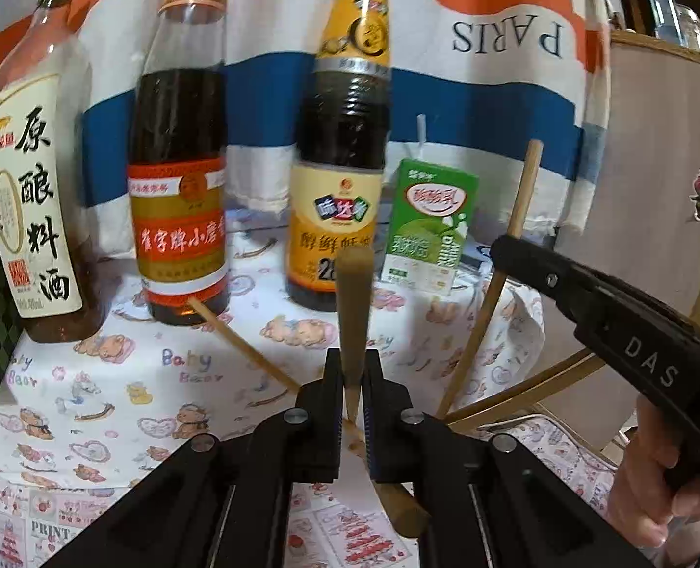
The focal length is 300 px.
Is pixel (146, 136) located more distant from the camera compared to the green drink carton at (428, 227)?
no

Camera distance of the red-labelled sauce bottle at (181, 227) (m)?
Close to 0.142 m.

Now find how far the green drink carton at (428, 227) is from the yellow-labelled oyster sauce bottle at (335, 208). I need it in m.
Around 0.096 m, point to point.

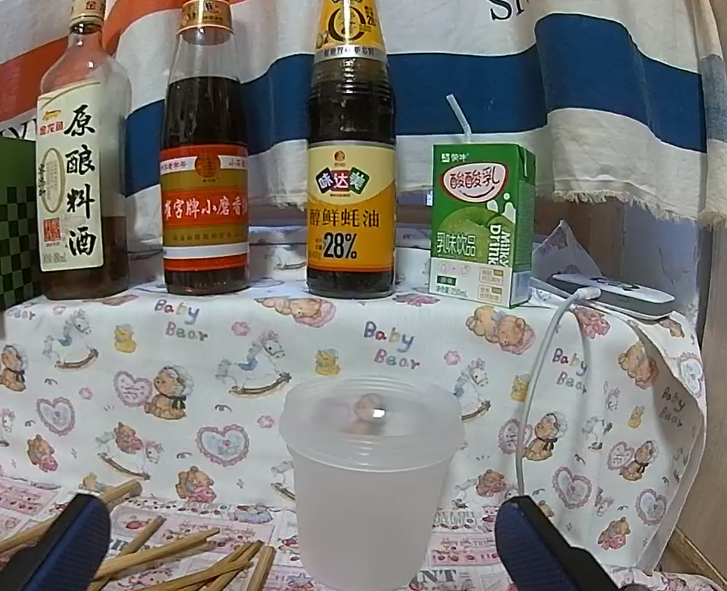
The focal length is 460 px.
Is pixel (184, 446) located more distant from the camera compared to the upright frosted plastic cup at (367, 504)?
yes

Camera distance of pixel (388, 502) (m)?
Close to 0.196 m.

Now find how far the upright frosted plastic cup at (367, 504) is from pixel (27, 157). I need it in m.
Around 0.344 m, point to point.

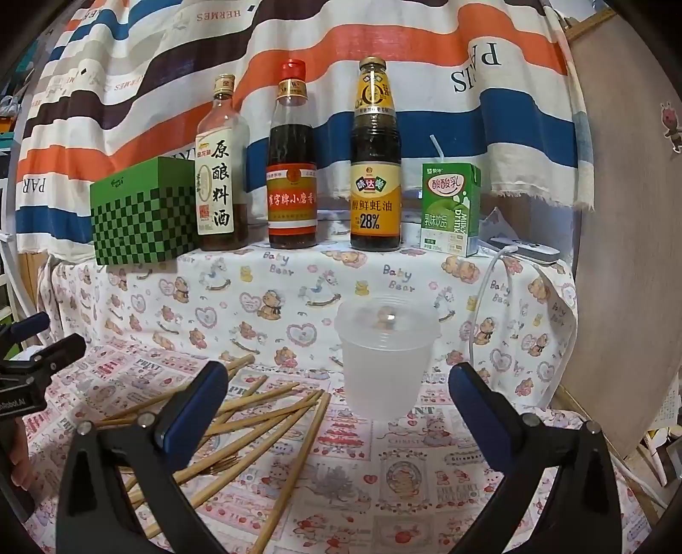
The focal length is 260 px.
Is the translucent plastic cup at (385, 366) located more distant from the camera compared to pixel (221, 375)?
yes

Camera distance of pixel (444, 256) (m)?
Close to 0.268 m.

Now find how far pixel (533, 337) is from the translucent plastic cup at (385, 366). I need it in m.
Around 0.240 m, point to point.

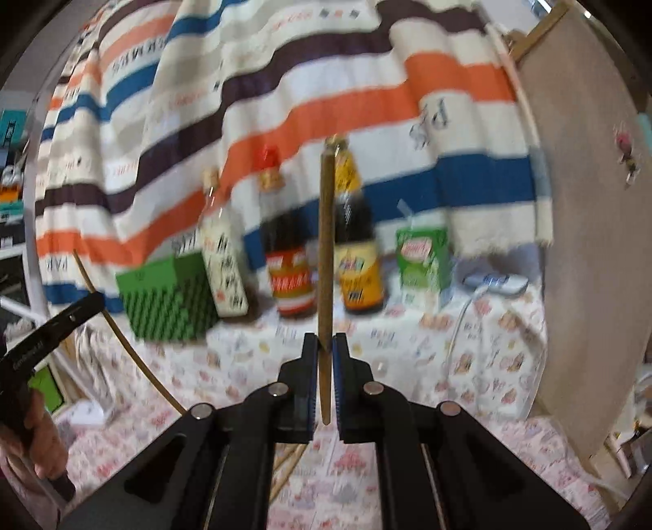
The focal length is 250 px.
Is the darker stick at (326, 261) located more distant from the camera compared to pixel (420, 344)?
no

Camera distance of the dark bottle at (359, 228) (m)?
Close to 0.309 m.

Now find how far pixel (289, 231) is from the dark bottle at (359, 228). I need it in m.
Around 0.100 m, point to point.

